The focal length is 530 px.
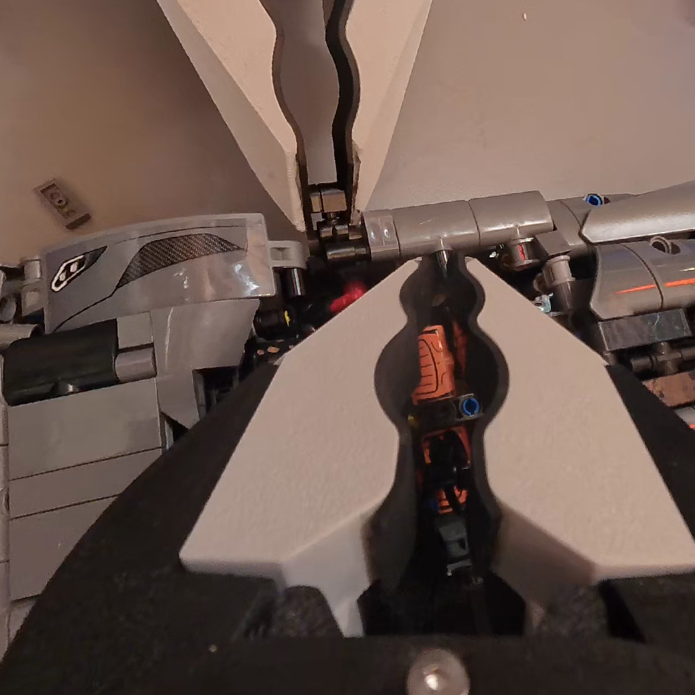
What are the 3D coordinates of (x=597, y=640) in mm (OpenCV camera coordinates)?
(25, 29, 51)

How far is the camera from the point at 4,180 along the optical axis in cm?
19.6

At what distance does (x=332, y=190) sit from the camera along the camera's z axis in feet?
0.488

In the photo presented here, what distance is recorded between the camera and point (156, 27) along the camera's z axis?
0.212m

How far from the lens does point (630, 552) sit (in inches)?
2.41

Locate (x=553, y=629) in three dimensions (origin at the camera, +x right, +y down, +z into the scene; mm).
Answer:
(23, 30, 56)

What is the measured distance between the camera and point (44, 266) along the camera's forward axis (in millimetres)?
150

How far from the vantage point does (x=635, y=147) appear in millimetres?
219

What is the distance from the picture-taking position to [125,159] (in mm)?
200

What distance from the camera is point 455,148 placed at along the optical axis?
0.695ft

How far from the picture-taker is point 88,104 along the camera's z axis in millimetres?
203

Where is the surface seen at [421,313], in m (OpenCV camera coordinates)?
(0.019, -0.009, 0.120)
